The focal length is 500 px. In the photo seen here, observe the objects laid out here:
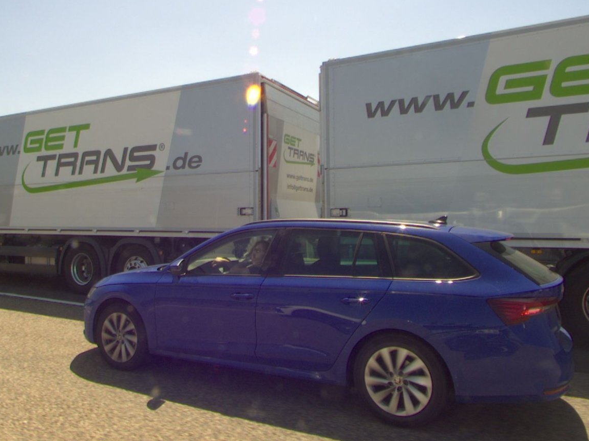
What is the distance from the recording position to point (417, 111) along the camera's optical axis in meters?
6.76

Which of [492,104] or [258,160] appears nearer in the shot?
[492,104]

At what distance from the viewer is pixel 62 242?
1052 cm

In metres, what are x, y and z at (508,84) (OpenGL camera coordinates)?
(2.51, 1.56, -6.37)

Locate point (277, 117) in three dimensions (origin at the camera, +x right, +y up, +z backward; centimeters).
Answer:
(-29, 157, -797)

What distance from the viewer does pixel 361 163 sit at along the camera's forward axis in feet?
23.2

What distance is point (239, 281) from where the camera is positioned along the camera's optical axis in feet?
14.0

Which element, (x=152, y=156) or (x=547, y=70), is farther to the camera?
(x=152, y=156)

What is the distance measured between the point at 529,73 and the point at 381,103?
5.60ft

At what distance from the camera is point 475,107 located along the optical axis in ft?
21.1

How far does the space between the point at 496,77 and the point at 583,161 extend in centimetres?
134

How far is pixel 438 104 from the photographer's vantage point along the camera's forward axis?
6646 mm

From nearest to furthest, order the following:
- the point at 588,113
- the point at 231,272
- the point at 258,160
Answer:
the point at 231,272 → the point at 588,113 → the point at 258,160

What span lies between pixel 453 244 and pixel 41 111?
29.5 feet

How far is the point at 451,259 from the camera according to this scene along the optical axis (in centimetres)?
376

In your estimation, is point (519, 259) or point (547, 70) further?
point (547, 70)

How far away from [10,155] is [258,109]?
6.07m

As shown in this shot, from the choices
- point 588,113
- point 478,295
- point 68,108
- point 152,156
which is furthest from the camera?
point 68,108

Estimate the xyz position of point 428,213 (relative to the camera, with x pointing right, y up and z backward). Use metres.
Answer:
(1.68, 0.09, -6.75)

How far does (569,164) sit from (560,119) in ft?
1.63

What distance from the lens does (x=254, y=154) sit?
7.76 metres

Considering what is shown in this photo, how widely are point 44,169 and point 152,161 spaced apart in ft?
9.47

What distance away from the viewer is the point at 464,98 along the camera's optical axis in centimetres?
653
